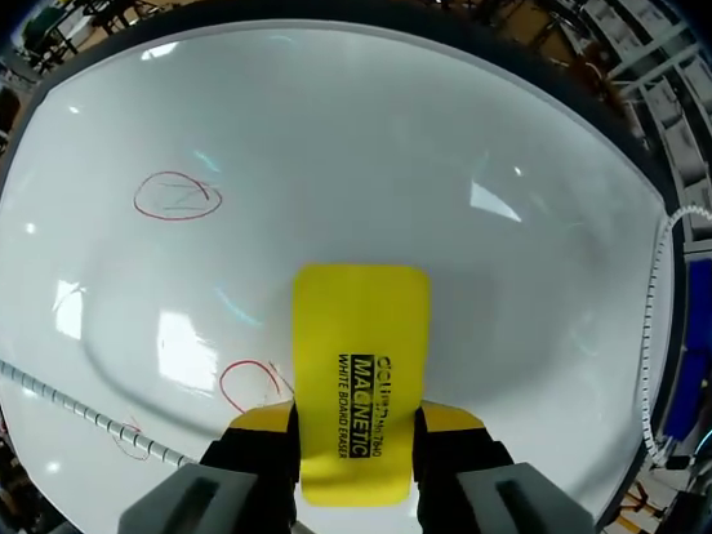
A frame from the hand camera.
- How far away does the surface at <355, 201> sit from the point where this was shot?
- The surface at <355, 201> sits about 127 millimetres away.
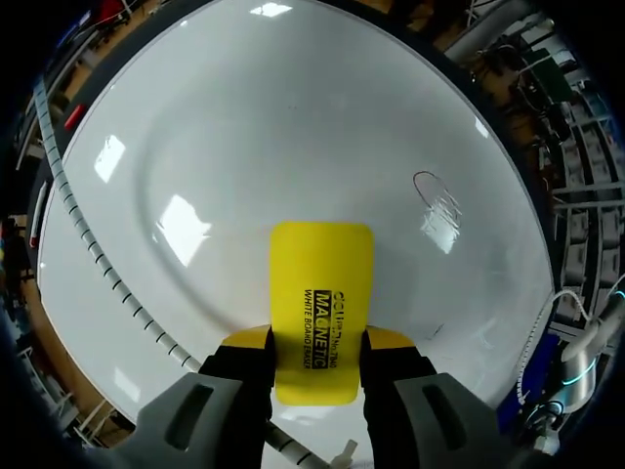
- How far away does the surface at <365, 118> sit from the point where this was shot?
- The surface at <365, 118> sits about 133 millimetres away.
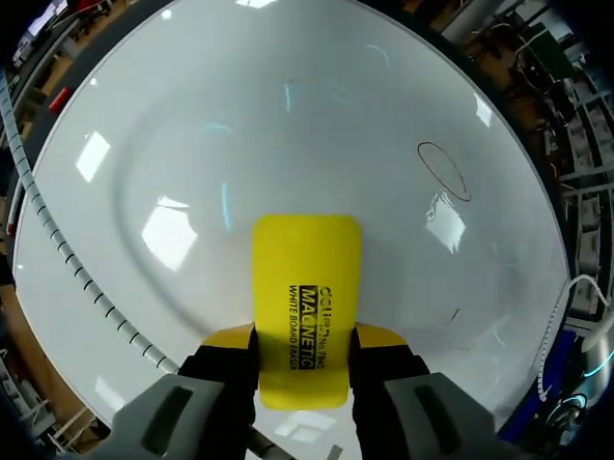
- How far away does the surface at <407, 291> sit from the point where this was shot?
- The surface at <407, 291> sits about 129 millimetres away.
